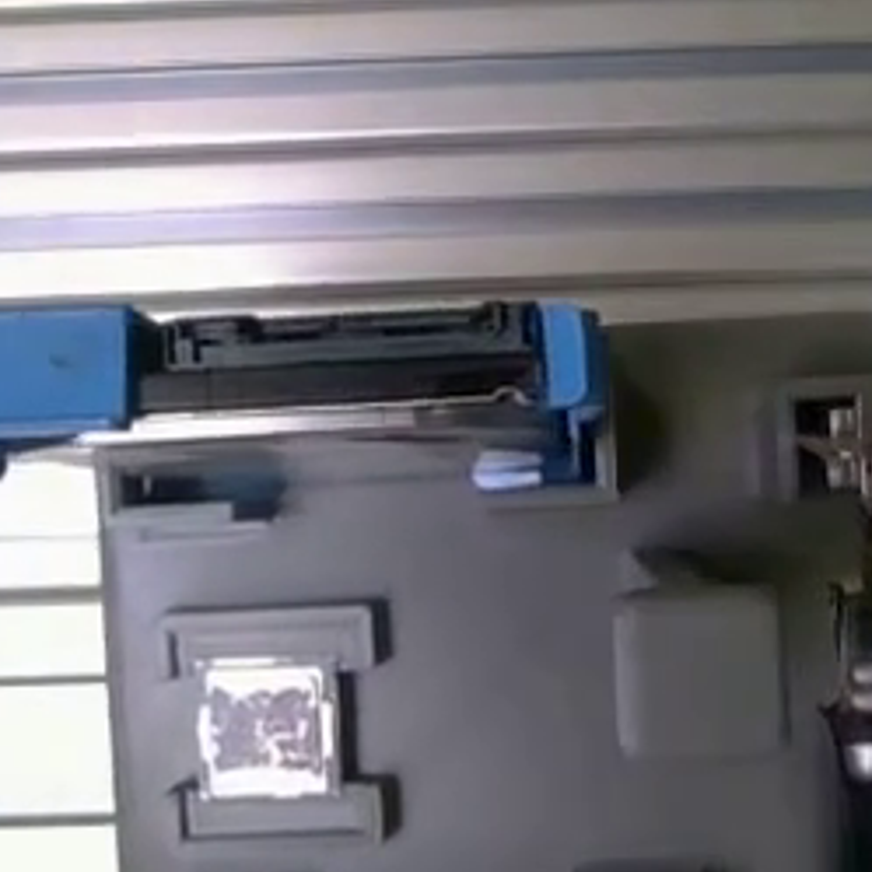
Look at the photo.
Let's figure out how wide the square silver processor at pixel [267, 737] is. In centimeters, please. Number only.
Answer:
3.6
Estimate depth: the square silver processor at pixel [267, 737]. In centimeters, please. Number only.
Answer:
36.0
